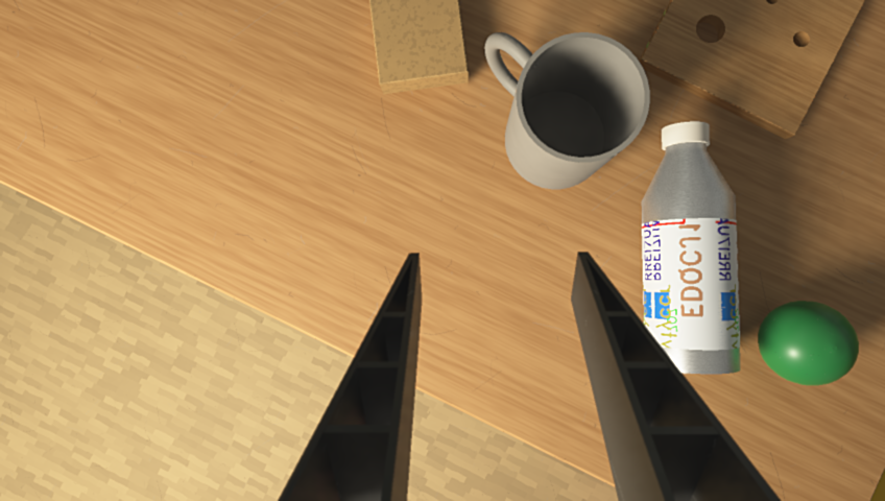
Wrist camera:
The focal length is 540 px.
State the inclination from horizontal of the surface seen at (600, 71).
Approx. 90 deg.
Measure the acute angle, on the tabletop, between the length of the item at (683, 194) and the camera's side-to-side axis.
Approx. 90 deg.
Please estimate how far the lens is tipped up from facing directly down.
Approx. 4 deg.
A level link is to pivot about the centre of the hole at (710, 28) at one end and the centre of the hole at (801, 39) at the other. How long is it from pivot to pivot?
Approx. 6.5 cm.
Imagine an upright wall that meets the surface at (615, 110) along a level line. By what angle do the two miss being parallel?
Approx. 0 deg.
